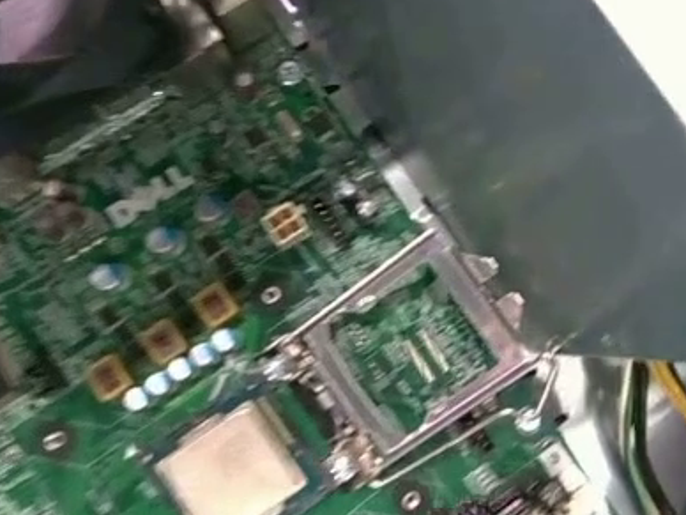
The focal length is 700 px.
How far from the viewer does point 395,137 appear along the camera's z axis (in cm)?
21.7

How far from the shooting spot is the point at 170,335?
211 millimetres

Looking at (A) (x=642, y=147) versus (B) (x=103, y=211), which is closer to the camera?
(A) (x=642, y=147)

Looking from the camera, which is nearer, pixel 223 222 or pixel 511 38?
pixel 511 38

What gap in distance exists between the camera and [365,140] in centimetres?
23.2

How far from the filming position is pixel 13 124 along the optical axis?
0.172 m

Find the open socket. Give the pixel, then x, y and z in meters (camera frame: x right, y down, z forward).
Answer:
[416,347], at (0.023, 0.028, 0.216)

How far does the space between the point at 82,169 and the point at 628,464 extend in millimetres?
191

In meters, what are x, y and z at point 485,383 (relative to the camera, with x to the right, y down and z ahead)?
(0.043, 0.038, 0.209)

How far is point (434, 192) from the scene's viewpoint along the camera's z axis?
215mm

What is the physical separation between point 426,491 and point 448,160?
101 millimetres

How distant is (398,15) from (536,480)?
0.142 m

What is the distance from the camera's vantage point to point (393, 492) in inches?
8.28

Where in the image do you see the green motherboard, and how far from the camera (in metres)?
(11, 307), 0.219 metres

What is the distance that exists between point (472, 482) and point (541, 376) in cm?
3.9

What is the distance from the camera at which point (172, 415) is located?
0.699 feet

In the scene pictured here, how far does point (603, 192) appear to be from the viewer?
109 millimetres

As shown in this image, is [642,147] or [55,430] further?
[55,430]

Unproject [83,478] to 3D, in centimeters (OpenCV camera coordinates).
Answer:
(-7.5, 6.5, 21.3)
